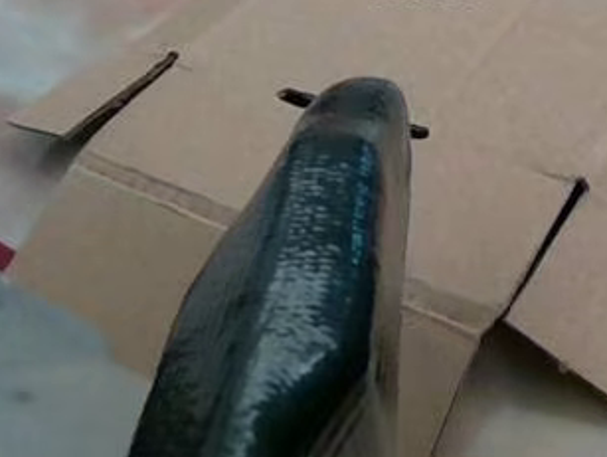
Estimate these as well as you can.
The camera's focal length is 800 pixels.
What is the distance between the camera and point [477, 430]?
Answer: 12.6 centimetres
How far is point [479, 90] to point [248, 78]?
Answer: 5.5 centimetres
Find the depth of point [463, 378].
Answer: 12.9 centimetres
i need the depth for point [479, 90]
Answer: 17.3 centimetres
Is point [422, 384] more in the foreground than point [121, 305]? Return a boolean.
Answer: true
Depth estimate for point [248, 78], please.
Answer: 19.3 centimetres
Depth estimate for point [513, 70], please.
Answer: 17.6 centimetres
